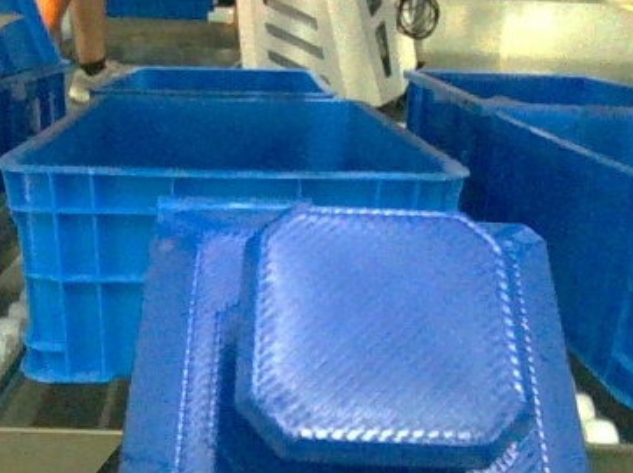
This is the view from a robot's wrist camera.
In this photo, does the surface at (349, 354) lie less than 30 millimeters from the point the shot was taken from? No
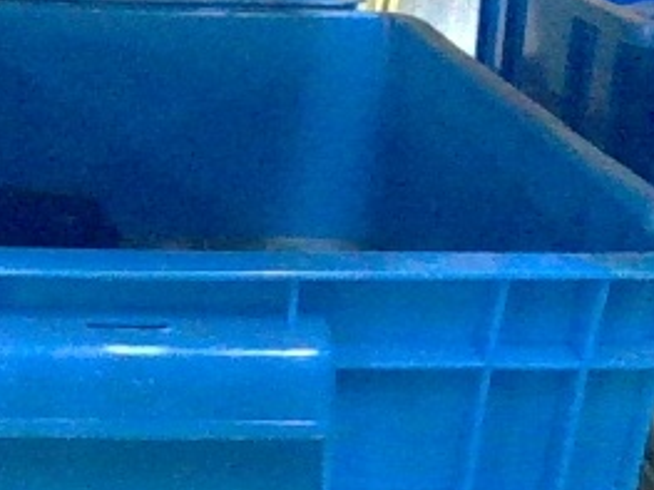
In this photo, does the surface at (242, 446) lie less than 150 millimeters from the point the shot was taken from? No
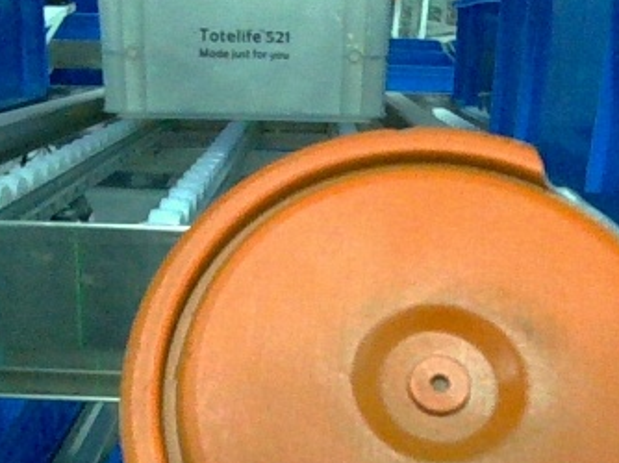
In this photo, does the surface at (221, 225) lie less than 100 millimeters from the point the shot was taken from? Yes
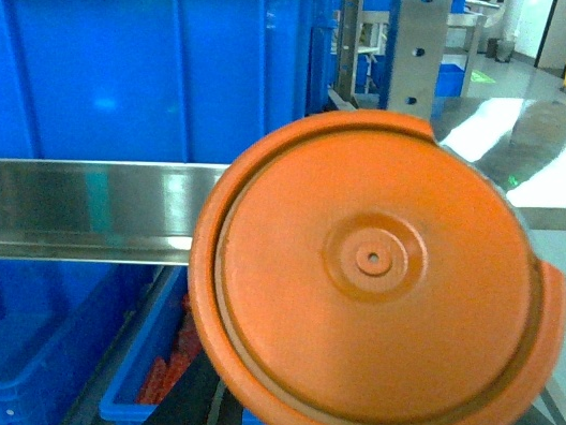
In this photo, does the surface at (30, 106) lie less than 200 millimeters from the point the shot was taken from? No
